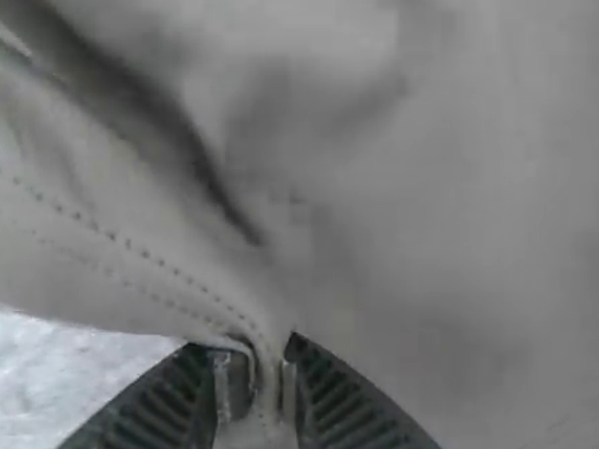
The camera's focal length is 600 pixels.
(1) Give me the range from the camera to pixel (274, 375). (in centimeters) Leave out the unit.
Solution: 12.1
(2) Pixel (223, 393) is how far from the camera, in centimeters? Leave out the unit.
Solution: 11.6
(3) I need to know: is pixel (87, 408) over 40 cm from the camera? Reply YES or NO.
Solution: NO.
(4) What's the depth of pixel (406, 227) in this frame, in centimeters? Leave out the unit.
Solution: 14.3
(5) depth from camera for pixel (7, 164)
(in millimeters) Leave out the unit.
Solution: 130
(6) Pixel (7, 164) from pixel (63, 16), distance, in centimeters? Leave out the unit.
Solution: 3.3
